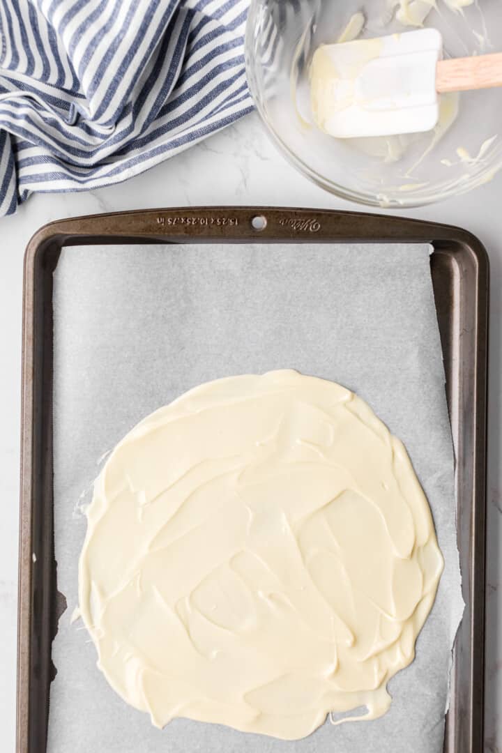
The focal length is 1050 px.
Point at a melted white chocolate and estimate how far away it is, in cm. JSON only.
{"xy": [256, 557], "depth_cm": 66.7}
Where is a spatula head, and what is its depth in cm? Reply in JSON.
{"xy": [378, 84], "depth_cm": 59.4}
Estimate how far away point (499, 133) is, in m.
0.612
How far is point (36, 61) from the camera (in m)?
0.678
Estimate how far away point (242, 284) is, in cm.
67.6
